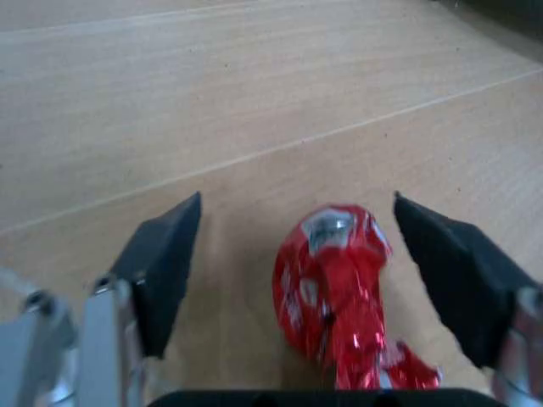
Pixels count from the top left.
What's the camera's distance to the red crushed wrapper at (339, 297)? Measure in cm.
11.2

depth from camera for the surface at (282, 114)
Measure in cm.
20.7

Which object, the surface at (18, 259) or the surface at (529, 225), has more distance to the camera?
surface at (529, 225)

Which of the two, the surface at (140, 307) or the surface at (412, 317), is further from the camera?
surface at (412, 317)

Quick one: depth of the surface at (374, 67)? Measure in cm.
24.5

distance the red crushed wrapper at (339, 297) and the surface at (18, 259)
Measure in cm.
16.3

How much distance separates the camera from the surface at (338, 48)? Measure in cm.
25.1

